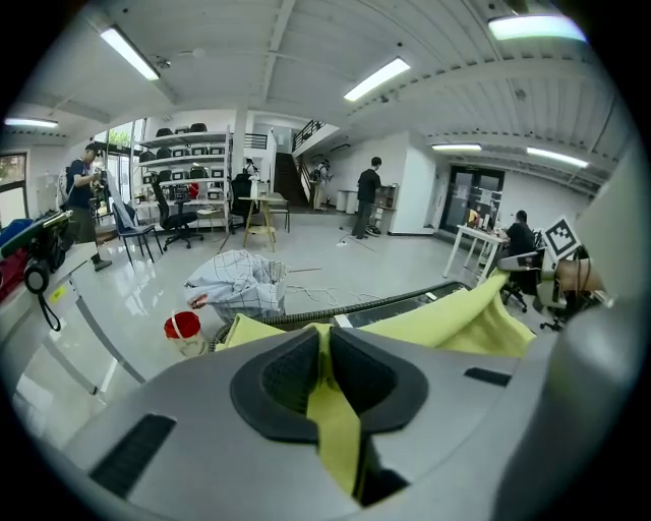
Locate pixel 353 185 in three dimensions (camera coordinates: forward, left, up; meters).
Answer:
(4.831, -1.045, 2.330)

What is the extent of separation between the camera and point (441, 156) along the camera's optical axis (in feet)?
11.51

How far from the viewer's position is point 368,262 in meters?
2.08

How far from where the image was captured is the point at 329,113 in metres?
2.77

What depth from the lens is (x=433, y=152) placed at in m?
3.23

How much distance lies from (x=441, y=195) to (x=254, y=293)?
19.459ft

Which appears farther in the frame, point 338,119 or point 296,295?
point 338,119

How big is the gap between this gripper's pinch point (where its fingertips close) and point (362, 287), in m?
1.45

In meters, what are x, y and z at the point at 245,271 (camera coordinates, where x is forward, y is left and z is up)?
(0.733, 0.392, -0.084)

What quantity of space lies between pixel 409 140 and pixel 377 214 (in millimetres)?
2003

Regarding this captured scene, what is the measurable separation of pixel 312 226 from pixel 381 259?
203.4 cm

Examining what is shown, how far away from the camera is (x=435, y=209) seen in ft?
14.30

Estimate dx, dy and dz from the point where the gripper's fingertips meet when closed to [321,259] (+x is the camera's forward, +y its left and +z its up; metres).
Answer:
(1.877, 0.014, -0.013)

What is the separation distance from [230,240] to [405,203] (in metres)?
4.01

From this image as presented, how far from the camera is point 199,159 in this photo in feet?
6.69

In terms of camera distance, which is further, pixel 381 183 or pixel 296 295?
pixel 381 183

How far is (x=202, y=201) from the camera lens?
2229 millimetres

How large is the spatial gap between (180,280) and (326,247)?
6.411 ft

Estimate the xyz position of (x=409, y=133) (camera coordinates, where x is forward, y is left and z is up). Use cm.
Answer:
(278.7, -207.8, 289.6)

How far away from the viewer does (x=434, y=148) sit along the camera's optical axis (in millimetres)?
2676

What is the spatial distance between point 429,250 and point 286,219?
10.668 ft

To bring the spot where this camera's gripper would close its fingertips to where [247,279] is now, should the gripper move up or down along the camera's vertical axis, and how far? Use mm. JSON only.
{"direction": "down", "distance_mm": 46}

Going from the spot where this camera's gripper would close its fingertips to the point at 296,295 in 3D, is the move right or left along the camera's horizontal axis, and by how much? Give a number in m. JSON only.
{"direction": "left", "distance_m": 0.227}

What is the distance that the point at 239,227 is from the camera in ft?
9.76

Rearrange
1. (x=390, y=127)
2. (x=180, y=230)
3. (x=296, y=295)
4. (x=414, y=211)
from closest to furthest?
(x=296, y=295) → (x=180, y=230) → (x=390, y=127) → (x=414, y=211)

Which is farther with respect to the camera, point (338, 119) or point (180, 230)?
point (338, 119)

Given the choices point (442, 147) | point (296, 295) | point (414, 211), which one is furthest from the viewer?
point (414, 211)
